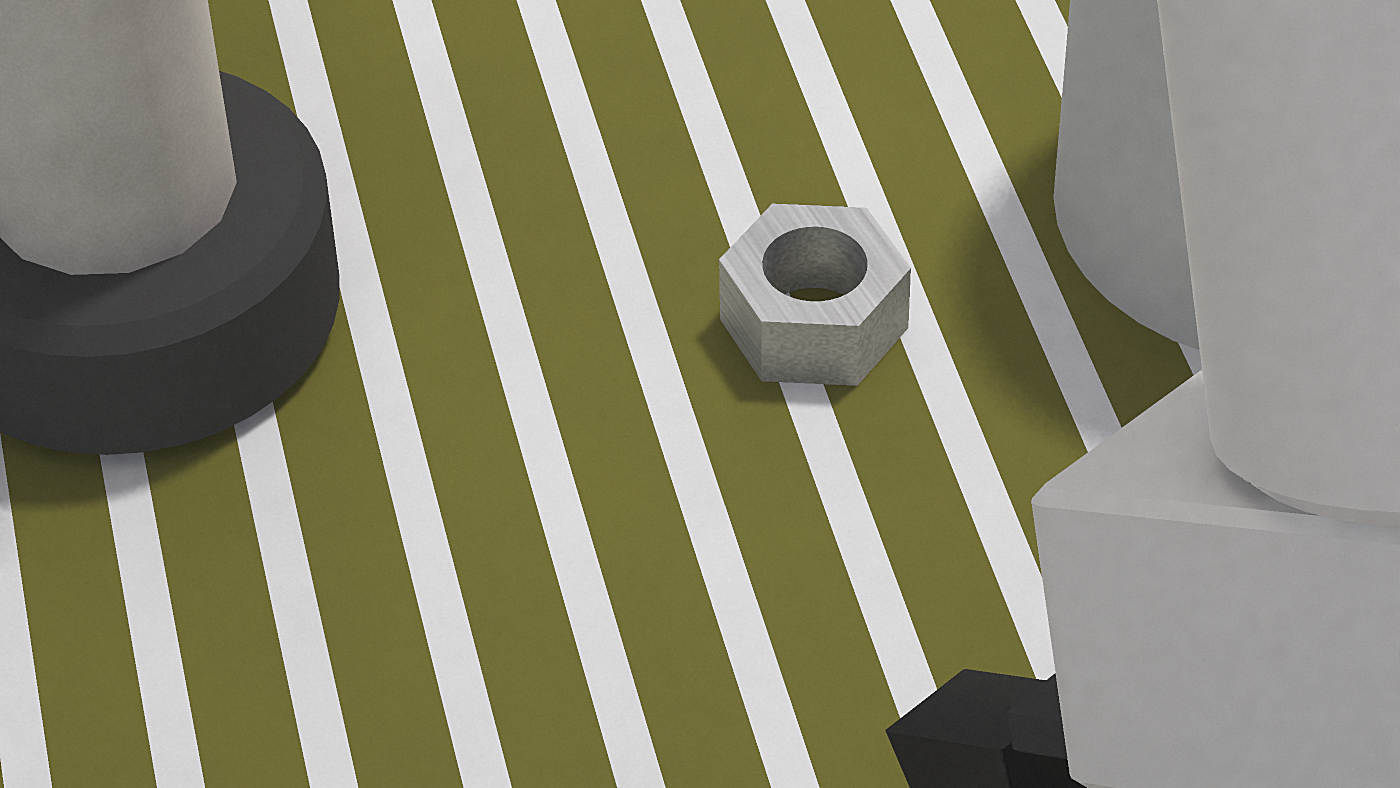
| camera depth of the nut near [814, 261] | 672 millimeters |
| the spot at pixel [124, 213] distance to camera | 623 millimeters |
| the spot at pixel [1123, 151] distance from lens | 644 millimeters |
| the spot at pixel [994, 67] to the spot at pixel [175, 93] depth separation | 108 millimeters |
| depth reading for the spot at pixel [361, 146] | 707 millimeters |
| distance from camera to the spot at pixel [35, 132] | 608 millimeters |
| the spot at pixel [164, 69] depth from viewpoint | 607 millimeters |
